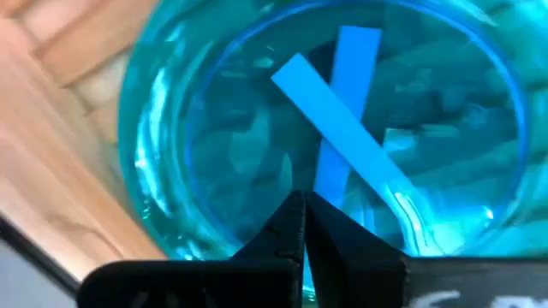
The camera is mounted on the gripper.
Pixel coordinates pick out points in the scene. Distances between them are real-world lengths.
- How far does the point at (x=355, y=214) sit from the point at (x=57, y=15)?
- About 0.128 m apart.
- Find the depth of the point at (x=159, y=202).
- Looks like 0.130 m.
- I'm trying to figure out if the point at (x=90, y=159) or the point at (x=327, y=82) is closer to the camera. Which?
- The point at (x=327, y=82) is closer.
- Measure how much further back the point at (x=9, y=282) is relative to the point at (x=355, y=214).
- Depth difference is 0.080 m.
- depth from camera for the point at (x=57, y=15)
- Close to 0.094 m.
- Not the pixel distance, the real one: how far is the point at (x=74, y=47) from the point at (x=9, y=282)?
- I get 0.192 m.
